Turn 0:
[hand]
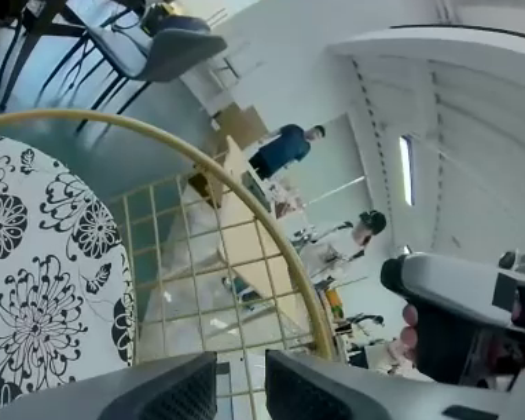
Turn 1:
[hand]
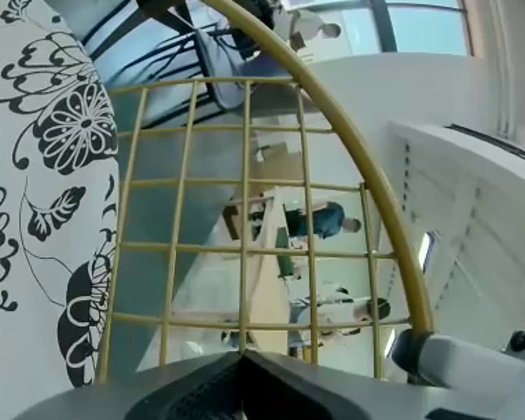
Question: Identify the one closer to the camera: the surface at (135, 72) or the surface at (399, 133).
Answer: The surface at (135, 72).

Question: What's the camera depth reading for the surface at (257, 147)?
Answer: About 3.58 meters.

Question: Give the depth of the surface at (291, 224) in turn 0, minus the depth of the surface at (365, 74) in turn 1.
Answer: -1.57 meters.

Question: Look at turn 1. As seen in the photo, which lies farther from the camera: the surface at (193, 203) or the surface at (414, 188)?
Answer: The surface at (414, 188).

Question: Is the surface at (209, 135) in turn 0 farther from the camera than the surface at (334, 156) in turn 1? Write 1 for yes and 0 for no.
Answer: 0

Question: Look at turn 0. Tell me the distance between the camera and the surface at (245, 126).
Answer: About 3.71 meters.

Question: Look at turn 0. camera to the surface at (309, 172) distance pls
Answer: About 4.39 meters.

